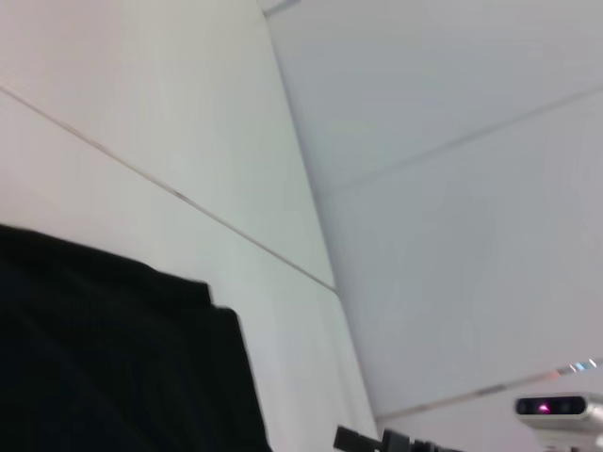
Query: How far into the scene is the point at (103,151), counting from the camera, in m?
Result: Its depth is about 0.427m.
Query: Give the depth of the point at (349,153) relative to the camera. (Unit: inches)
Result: Looks like 39.1in.
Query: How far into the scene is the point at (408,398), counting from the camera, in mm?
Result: The point at (408,398) sits about 855mm away.
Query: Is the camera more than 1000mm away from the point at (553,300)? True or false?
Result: False.
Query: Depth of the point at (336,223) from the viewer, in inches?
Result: I'd say 38.3in.
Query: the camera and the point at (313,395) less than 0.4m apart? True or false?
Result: False.
